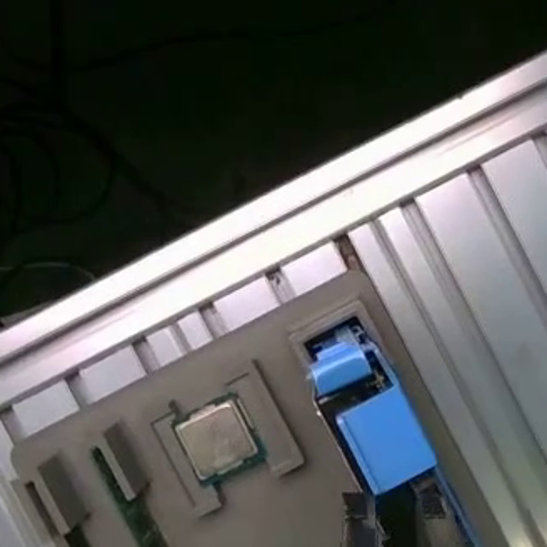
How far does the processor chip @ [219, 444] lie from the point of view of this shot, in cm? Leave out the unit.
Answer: 32.7
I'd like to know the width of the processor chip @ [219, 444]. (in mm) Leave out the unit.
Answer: 35
